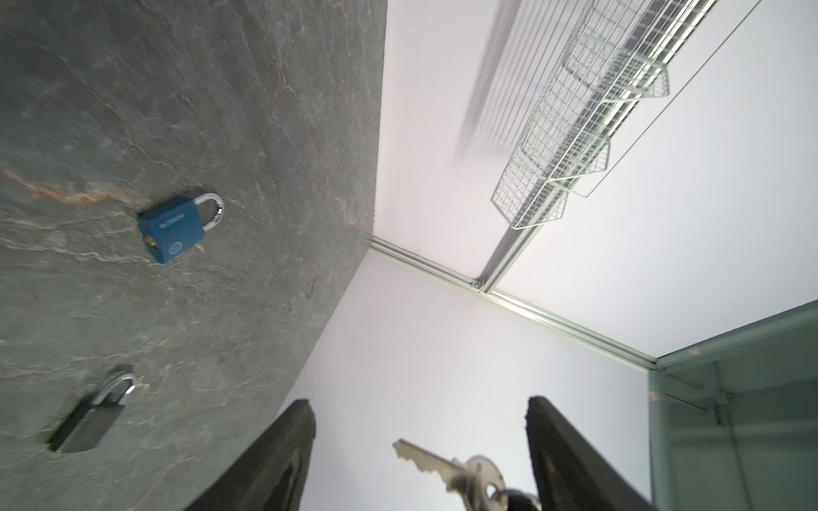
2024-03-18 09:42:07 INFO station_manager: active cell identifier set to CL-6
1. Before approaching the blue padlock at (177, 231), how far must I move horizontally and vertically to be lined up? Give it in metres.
0.174 m to the left / 0.005 m up
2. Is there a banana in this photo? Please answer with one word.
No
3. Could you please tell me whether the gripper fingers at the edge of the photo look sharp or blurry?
The gripper fingers look blurry.
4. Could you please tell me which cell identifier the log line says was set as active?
The active cell identifier was set to CL-6.
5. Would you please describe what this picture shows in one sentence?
A tilted view shows two padlocks on a grey marbled surface, with a key near dark gripper fingers and a white wire rack mounted near pale wall panels.
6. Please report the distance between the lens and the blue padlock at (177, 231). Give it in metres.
0.214 m
